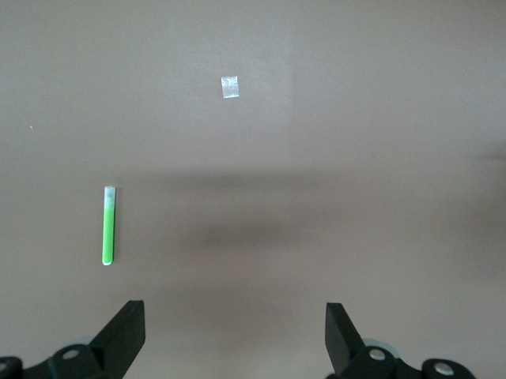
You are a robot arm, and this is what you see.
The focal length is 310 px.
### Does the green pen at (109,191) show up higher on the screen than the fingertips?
yes

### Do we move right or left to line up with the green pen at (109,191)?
left

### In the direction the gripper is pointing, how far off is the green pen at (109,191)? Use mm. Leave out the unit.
324

